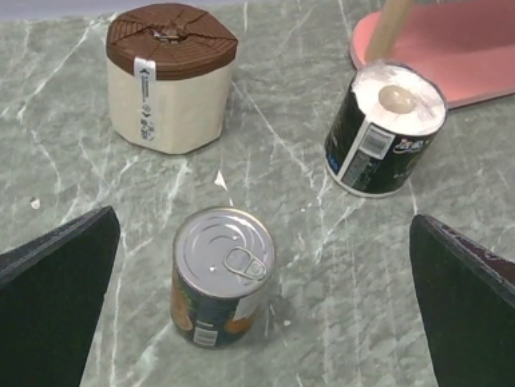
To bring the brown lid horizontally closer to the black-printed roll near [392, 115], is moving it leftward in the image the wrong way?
yes
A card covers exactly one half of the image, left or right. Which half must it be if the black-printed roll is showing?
left
